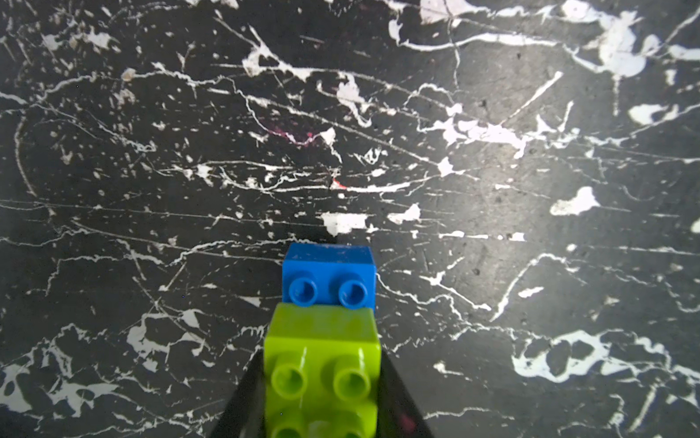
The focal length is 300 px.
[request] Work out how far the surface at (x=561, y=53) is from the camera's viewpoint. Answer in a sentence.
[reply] I'd say 124 mm.
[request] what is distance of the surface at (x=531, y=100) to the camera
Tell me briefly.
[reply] Estimated at 127 mm.
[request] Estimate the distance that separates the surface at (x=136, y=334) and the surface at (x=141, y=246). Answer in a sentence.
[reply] I get 44 mm.
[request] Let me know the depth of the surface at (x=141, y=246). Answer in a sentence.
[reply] It's roughly 133 mm from the lens.
